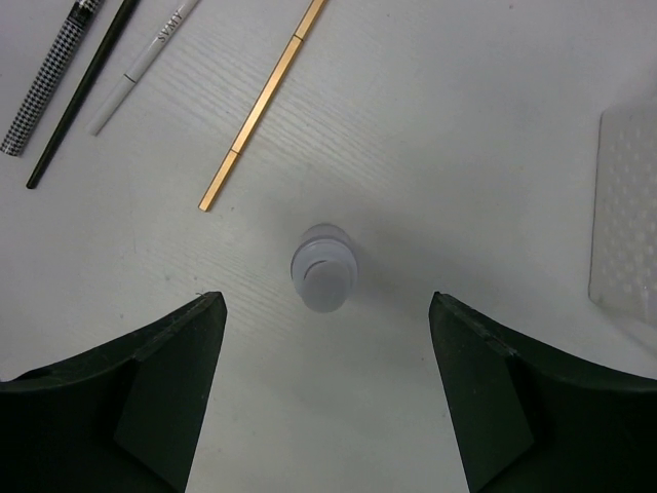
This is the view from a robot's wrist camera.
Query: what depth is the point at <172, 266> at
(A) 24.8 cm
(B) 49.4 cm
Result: (A) 24.8 cm
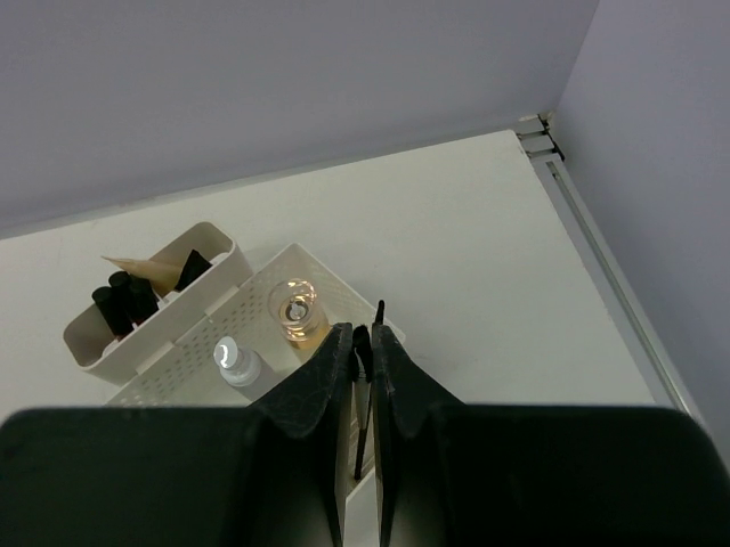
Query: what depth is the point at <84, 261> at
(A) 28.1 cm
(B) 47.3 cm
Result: (B) 47.3 cm
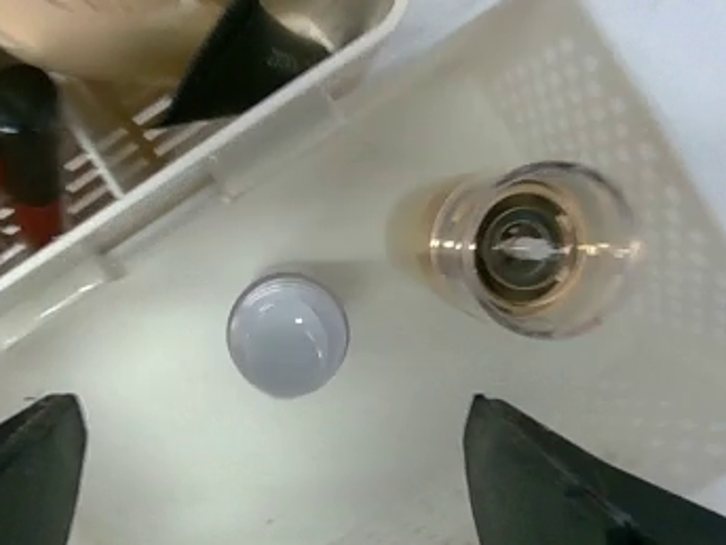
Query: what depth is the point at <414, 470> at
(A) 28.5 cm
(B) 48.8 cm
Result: (A) 28.5 cm
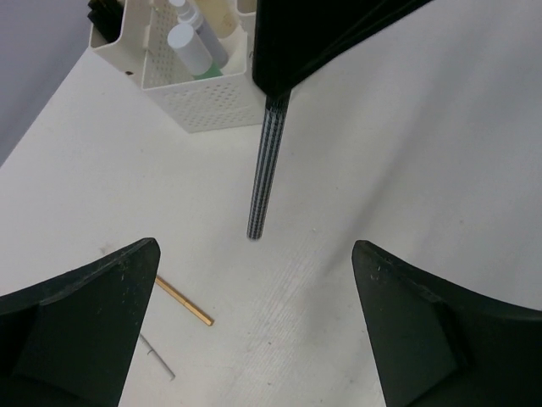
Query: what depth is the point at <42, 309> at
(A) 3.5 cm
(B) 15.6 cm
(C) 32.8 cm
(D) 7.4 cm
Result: (D) 7.4 cm
